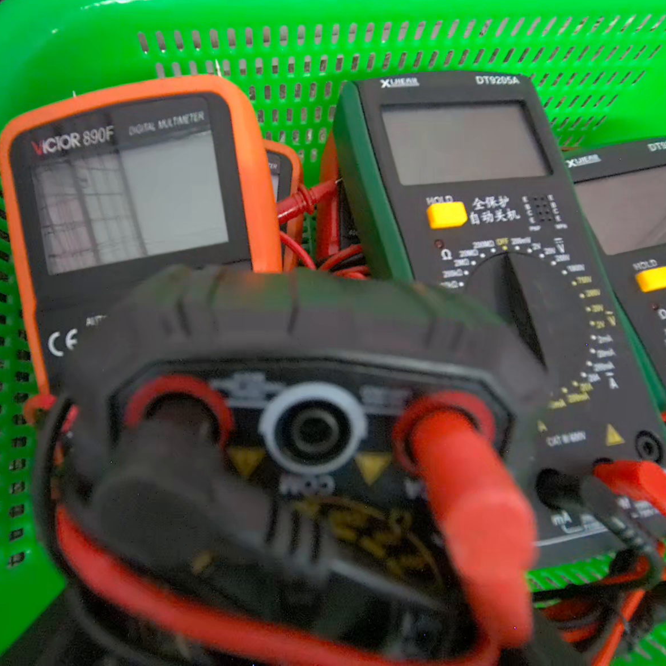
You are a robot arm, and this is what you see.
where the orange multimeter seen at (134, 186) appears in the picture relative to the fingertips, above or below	Above.
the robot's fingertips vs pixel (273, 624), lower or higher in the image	Higher.
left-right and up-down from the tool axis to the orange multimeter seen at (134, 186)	4.7 centimetres to the left, 7.1 centimetres up.
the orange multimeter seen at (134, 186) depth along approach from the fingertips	5.8 centimetres.
